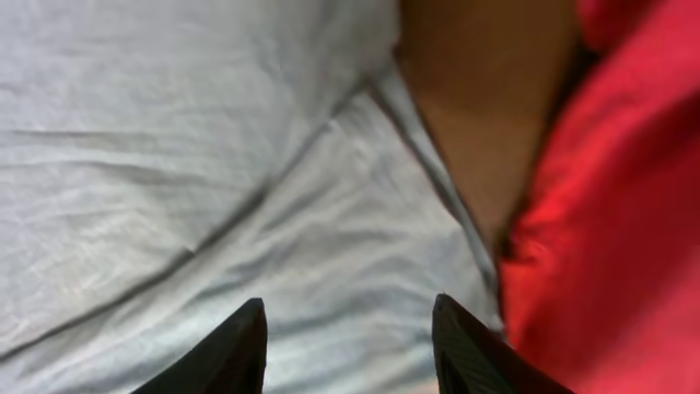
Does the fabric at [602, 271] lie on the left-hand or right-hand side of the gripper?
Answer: right
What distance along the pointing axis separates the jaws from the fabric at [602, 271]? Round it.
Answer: roughly 0.05 m
